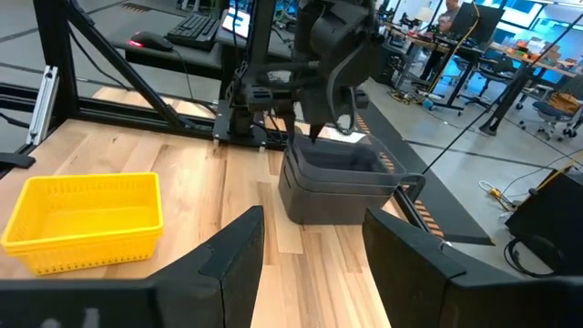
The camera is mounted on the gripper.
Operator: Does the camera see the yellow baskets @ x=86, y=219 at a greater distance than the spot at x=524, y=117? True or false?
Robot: False.
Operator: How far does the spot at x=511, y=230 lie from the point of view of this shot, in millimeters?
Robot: 2166 mm from the camera.
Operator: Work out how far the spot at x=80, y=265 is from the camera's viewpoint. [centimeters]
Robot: I'd estimate 35.7 cm.
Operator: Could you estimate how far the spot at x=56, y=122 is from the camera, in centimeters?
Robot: Around 59.1 cm.
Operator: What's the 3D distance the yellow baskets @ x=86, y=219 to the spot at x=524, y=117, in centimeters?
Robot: Close to 621.3 cm.
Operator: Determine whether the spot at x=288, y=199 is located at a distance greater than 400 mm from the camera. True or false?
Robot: True.
